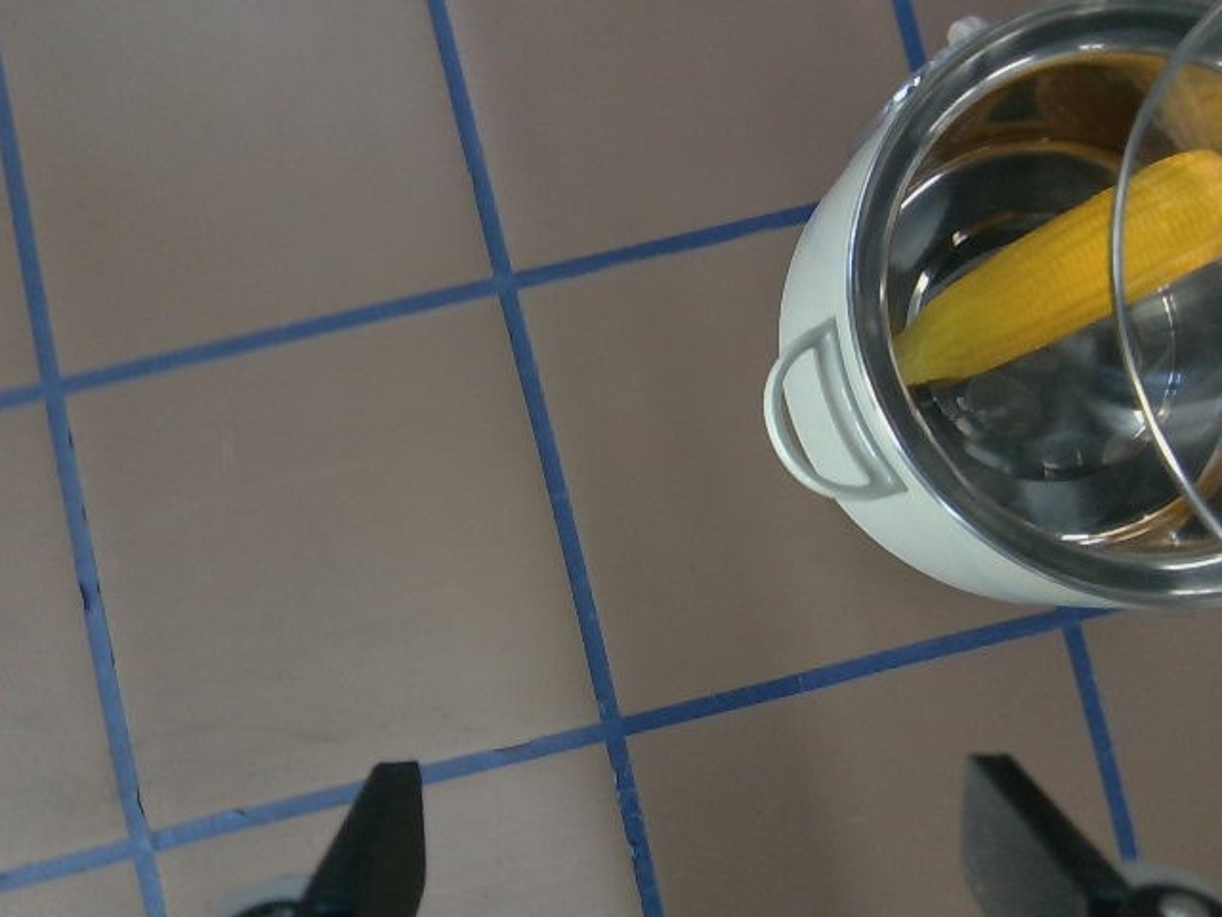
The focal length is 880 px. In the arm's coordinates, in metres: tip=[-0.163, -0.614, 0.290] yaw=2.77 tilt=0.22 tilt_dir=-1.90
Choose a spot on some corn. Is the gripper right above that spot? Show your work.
Corn: at (1045, 285)
Where the gripper would land: (648, 643)
Offset right in the image ≈ 0.166 m
Offset up in the image ≈ 0.153 m
Image right, in the arm's axes = (cos(yaw), sin(yaw)) = (cos(2.77), sin(2.77)) = (-0.932, 0.363)
Image up, in the arm's axes = (-sin(yaw), cos(yaw)) = (-0.363, -0.932)
Move = offset right * image right + offset up * image up = 0.166 * (-0.932, 0.363) + 0.153 * (-0.363, -0.932) = (-0.210, -0.082) m
New position = tip + move = (-0.163, -0.614) + (-0.210, -0.082) = (-0.373, -0.696) m
Distance to move = sqrt((-0.210)^2 + (-0.082)^2) = 0.225 m
Lined up (within 0.02 m)? 0.225 >= 0.02, so no
